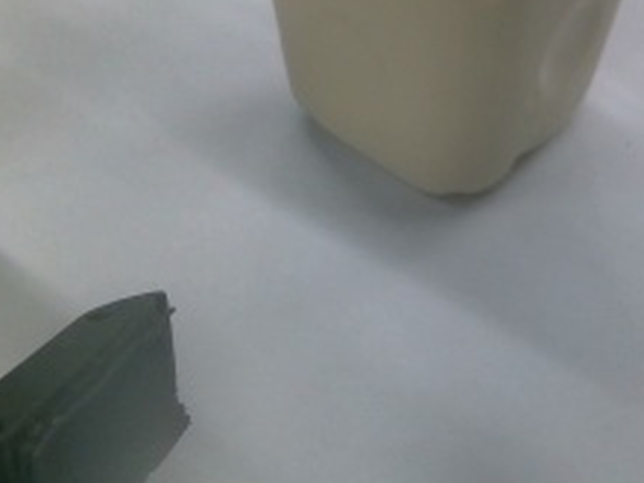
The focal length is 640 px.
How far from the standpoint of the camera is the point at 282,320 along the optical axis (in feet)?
0.575

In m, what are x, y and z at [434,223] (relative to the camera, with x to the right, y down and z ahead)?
(0.034, -0.005, 0.190)

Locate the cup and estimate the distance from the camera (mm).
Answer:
(449, 48), 146 mm

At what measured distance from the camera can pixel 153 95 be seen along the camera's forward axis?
236 millimetres

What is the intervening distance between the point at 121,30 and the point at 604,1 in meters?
0.181

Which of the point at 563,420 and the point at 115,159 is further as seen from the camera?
the point at 115,159

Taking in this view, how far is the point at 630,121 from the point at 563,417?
0.373ft

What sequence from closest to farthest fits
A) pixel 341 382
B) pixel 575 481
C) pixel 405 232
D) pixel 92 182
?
pixel 575 481 < pixel 341 382 < pixel 405 232 < pixel 92 182

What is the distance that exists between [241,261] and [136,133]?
0.223ft

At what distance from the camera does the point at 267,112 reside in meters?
0.225

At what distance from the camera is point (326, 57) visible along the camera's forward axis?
0.594 feet

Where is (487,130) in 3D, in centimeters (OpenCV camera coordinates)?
(4.4, -2.9, 16.6)

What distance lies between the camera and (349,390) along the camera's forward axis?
0.161m

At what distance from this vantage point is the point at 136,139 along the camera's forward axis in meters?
0.224

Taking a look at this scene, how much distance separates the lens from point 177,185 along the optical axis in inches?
8.23

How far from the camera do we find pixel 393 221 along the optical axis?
0.633ft

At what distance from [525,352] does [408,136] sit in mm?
67

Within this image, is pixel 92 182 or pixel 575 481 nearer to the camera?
pixel 575 481
